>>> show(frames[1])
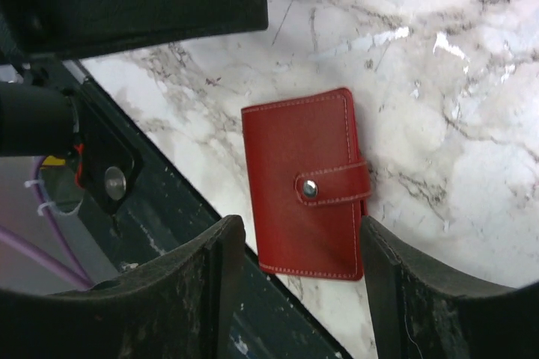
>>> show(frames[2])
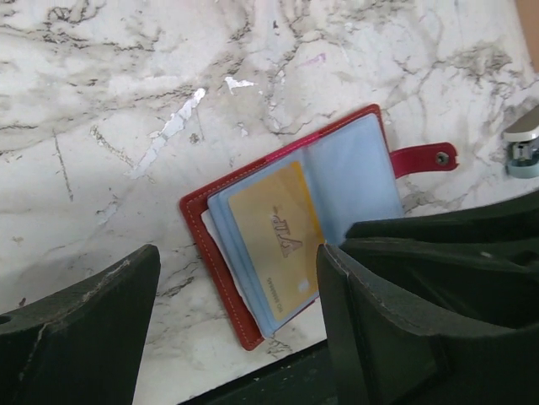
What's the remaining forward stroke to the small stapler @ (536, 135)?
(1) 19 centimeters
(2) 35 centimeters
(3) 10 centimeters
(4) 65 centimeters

1

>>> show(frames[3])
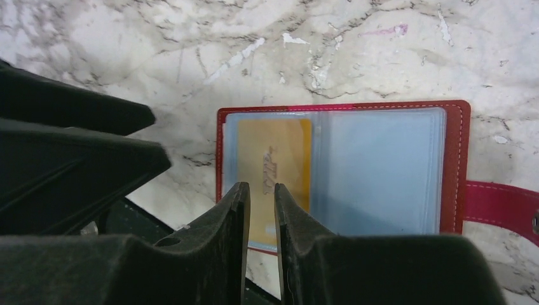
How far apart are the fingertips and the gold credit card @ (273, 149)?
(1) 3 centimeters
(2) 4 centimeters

2

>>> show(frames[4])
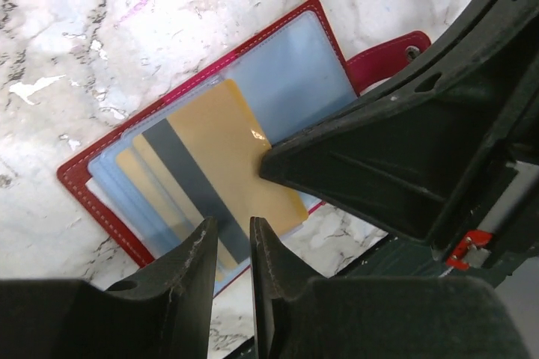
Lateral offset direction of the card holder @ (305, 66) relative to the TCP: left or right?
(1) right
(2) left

1

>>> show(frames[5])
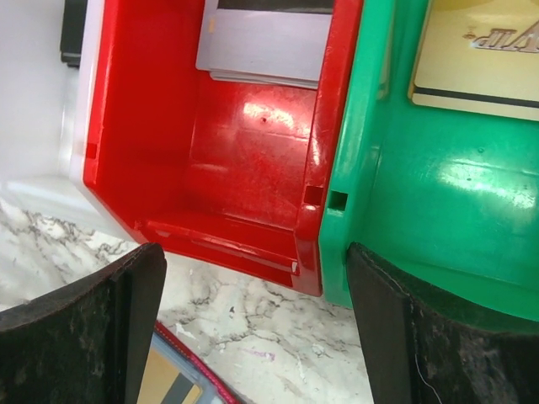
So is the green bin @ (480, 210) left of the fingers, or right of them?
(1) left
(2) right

2

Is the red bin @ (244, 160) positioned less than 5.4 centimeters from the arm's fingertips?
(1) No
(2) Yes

1

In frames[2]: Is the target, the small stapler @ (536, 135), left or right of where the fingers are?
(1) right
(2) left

1

